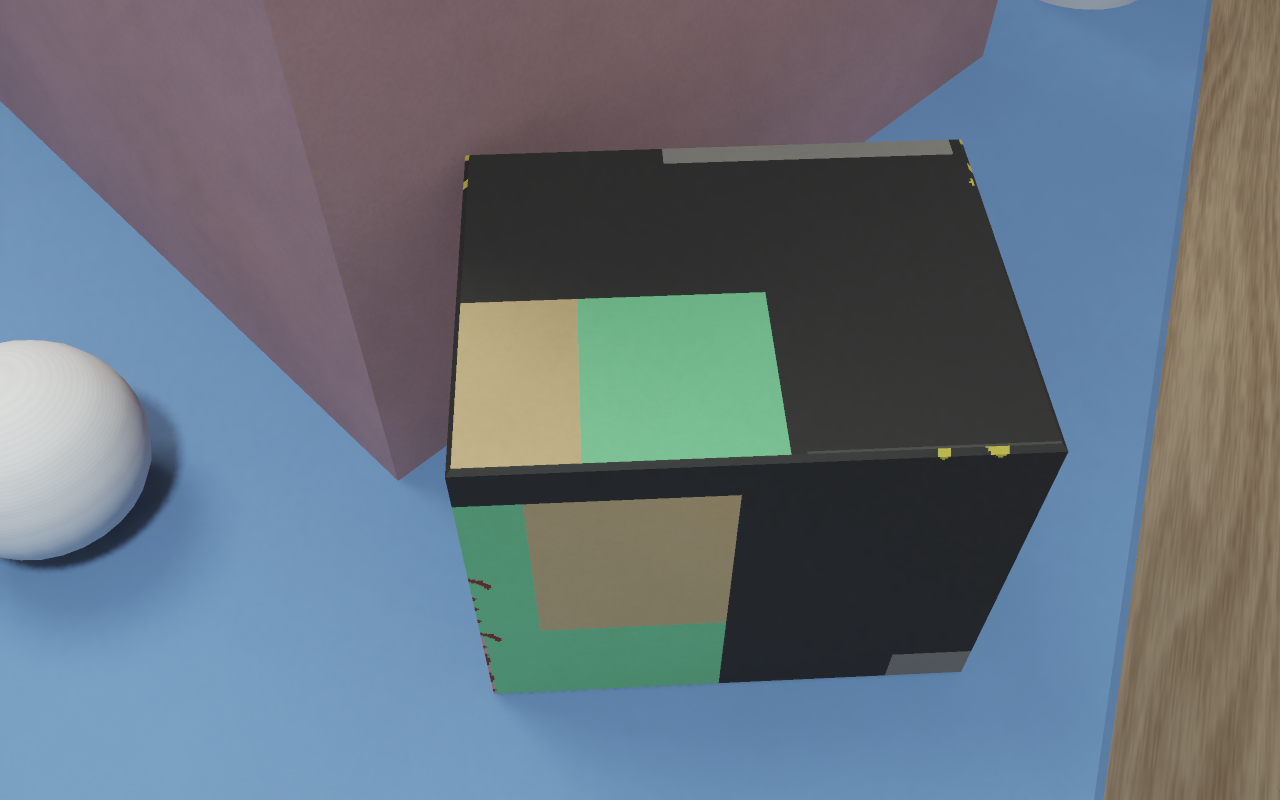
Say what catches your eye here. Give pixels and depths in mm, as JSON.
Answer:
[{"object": "box", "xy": [737, 414], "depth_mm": 158}]

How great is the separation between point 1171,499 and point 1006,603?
819 millimetres

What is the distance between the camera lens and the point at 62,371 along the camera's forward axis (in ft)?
0.668

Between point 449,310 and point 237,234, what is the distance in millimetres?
42

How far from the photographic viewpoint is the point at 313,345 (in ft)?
0.730

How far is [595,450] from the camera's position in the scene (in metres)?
0.155

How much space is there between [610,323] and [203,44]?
0.241 feet

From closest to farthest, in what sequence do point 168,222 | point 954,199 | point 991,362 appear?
point 991,362
point 954,199
point 168,222

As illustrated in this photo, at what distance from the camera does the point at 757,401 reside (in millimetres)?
160

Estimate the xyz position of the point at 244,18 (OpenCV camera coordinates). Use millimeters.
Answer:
(-53, -51, 157)

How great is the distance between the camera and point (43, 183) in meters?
0.288

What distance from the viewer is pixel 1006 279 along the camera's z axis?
174 mm

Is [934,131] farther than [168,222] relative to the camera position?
Yes

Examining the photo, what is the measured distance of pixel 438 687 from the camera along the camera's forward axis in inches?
8.12

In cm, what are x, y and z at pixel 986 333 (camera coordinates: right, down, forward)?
(4.9, -0.9, 16.8)

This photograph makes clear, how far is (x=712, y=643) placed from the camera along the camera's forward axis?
194 millimetres

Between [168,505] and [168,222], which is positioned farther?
[168,222]

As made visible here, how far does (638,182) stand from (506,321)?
35 millimetres
